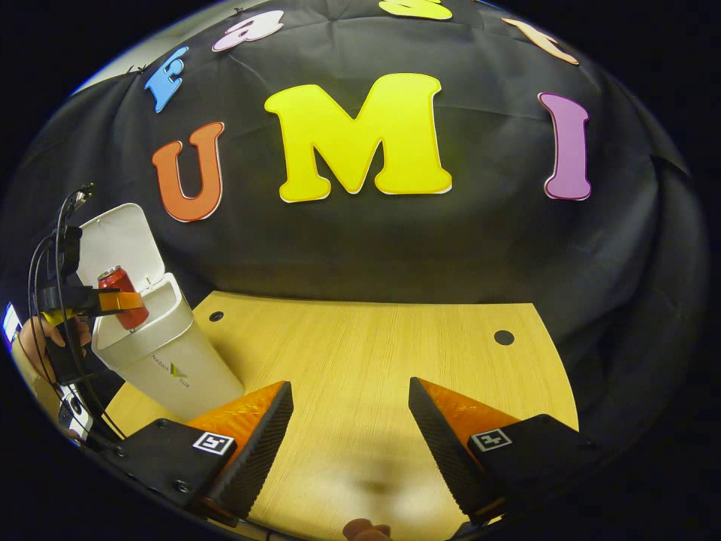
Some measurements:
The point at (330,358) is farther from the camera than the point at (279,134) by 9.9 cm.
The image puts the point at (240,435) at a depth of 7.1 cm.
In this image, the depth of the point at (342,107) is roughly 36.9 cm.
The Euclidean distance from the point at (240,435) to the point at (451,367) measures 49.1 cm.
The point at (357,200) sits 47.9 cm from the camera.
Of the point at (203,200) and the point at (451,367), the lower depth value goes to the point at (451,367).
